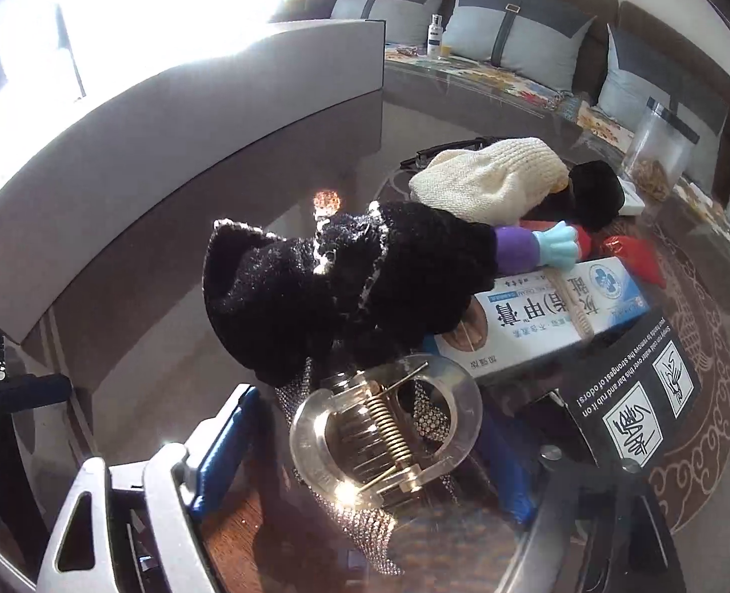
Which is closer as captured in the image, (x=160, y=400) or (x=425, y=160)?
(x=160, y=400)

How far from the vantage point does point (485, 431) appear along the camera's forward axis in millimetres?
81

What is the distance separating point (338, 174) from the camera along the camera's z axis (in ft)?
0.692

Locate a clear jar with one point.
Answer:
(659, 159)

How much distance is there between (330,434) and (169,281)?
14.1cm

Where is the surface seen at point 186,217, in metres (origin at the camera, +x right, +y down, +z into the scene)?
(-0.126, -0.057, 0.187)

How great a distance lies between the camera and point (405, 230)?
0.229ft

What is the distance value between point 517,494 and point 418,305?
0.057 metres

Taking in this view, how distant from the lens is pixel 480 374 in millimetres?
102

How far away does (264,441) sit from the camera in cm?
10.7

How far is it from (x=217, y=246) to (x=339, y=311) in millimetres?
44

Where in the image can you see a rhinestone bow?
(363, 529)

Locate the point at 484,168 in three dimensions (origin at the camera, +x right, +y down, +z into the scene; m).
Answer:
(0.062, -0.066, 0.141)

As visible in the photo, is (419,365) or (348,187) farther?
(348,187)

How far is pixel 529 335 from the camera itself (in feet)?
0.363

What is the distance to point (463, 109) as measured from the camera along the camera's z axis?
0.311 meters

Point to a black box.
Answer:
(639, 399)

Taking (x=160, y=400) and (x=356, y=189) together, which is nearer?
(x=160, y=400)

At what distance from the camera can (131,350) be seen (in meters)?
0.127

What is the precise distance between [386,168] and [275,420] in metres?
0.186
